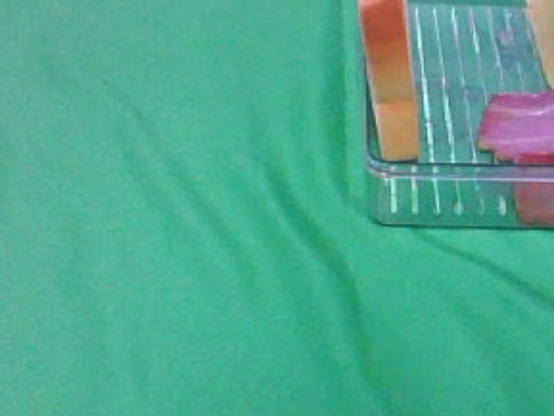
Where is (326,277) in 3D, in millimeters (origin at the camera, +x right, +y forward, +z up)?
(23, 440, -32)

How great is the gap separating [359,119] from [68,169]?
153 millimetres

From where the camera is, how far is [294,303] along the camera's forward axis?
16.94 inches

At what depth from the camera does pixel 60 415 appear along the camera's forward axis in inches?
15.62

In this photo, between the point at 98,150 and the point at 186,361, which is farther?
the point at 98,150

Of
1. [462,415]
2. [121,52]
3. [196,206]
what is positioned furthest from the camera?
[121,52]

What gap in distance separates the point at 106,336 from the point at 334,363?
10.0 cm

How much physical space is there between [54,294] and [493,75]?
26.6 cm

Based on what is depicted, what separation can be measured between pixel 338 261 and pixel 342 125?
0.090m

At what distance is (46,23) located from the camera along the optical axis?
1.818ft

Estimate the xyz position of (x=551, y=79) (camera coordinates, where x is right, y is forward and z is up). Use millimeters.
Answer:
(154, 521, 72)

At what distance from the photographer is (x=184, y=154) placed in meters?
0.489

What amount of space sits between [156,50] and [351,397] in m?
0.242

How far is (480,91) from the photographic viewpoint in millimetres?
520

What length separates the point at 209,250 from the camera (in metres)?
0.450

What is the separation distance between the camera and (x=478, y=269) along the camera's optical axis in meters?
0.442

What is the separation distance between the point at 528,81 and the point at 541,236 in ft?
0.368

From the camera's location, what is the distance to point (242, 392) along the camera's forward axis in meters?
0.402

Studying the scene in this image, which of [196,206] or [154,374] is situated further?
[196,206]

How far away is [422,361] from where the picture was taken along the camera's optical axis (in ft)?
1.348

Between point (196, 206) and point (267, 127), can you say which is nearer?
point (196, 206)

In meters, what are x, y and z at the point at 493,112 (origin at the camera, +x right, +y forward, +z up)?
(0.115, 0.497, 0.051)

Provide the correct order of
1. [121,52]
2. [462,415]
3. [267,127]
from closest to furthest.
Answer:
[462,415] → [267,127] → [121,52]
